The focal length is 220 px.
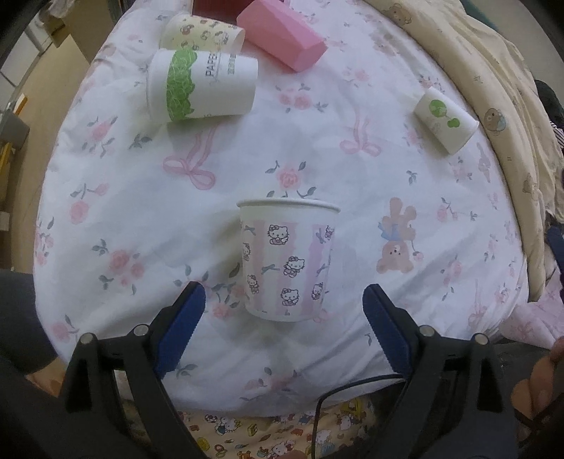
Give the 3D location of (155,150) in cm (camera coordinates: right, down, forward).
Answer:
(-11.1, -6.6, 15.7)

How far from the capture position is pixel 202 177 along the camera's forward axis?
164 millimetres

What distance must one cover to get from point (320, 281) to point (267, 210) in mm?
53

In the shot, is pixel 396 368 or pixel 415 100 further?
pixel 415 100

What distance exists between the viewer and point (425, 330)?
6.7 centimetres

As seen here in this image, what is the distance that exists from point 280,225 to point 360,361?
0.15 m

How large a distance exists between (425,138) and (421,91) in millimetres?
97

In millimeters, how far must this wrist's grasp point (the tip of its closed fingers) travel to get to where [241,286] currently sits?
45

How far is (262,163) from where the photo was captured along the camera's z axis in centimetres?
17.9

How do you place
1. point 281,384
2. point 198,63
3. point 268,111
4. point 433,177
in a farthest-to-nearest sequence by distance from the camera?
point 433,177
point 268,111
point 281,384
point 198,63

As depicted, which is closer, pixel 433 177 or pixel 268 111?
pixel 268 111

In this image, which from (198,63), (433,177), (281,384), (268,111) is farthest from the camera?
(433,177)

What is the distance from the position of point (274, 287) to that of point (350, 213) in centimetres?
10.7

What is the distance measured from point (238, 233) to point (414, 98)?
12.05 inches

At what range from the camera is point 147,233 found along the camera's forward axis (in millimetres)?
145

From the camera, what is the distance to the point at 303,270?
0.386 feet

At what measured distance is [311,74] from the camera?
20.2cm

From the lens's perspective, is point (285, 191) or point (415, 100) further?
point (415, 100)

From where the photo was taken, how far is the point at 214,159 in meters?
0.17

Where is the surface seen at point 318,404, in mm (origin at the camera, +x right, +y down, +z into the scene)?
(32, 164, 149)

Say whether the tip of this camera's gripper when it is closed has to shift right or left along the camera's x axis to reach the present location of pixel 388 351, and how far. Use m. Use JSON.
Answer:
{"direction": "right", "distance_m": 0.046}

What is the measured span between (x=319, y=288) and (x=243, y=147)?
129 millimetres

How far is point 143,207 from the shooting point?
147 mm

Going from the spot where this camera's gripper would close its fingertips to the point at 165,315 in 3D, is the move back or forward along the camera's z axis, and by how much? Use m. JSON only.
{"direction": "back", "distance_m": 0.052}

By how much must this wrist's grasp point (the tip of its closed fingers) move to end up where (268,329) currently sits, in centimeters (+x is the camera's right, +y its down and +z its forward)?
(-1.2, 4.5, 2.5)

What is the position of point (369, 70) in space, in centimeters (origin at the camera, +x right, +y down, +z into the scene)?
(11.9, -21.5, 22.4)

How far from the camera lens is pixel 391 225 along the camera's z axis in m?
0.19
